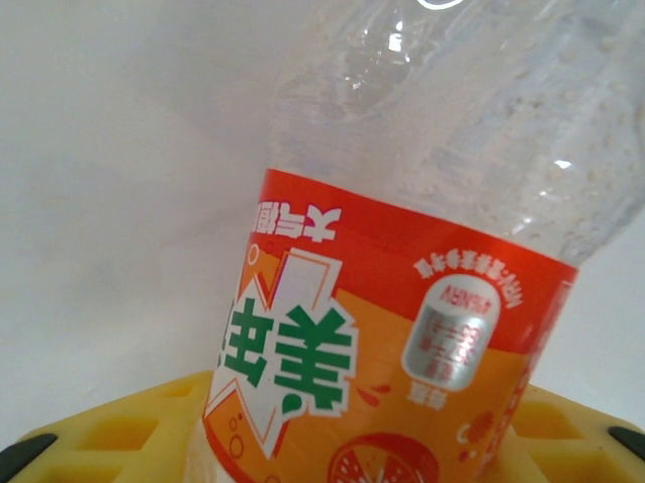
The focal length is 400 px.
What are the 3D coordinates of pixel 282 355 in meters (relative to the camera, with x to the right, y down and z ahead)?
(-0.006, 0.017, 0.058)

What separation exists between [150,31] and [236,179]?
57mm

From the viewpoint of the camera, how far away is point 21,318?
5.45 inches

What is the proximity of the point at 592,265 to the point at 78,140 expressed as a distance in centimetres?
17.2

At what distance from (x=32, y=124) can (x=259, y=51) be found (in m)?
0.083

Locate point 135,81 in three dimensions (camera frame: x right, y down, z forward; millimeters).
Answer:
(-62, -54, 132)

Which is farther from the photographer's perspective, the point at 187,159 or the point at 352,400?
the point at 187,159

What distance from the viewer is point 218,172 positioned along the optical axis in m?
0.131

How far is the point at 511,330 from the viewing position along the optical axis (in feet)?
0.174

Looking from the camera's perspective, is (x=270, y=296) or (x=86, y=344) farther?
(x=86, y=344)

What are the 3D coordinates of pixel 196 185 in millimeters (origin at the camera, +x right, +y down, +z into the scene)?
(-42, -19, 132)

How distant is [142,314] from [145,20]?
0.324 ft

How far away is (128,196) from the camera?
0.134 metres

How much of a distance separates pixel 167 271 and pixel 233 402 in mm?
84

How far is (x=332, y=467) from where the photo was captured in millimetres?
54

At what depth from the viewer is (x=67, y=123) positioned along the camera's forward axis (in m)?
0.135

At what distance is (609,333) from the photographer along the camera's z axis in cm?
12.2

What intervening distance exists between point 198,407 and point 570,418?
65mm

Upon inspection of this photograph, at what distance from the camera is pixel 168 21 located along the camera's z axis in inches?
5.14

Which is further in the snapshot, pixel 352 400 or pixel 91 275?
pixel 91 275

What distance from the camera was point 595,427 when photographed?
0.064 m
